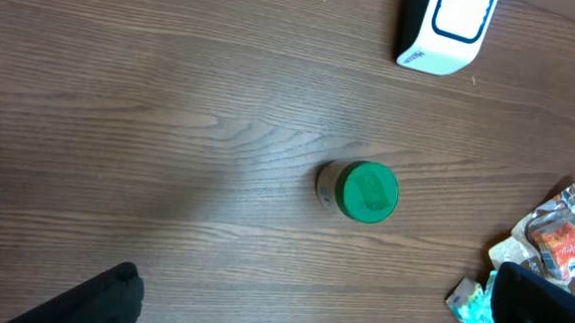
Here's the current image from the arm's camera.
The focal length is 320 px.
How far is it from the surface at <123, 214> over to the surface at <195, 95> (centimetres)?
It comes to 15 centimetres.
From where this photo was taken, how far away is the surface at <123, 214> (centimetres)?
Its depth is about 36 centimetres.
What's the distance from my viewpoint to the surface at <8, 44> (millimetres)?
The depth is 331 millimetres.
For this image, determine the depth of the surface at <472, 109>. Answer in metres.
Estimated at 0.47 metres.
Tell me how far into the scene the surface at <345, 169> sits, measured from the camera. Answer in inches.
About 14 inches.
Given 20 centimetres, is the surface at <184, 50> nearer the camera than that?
no
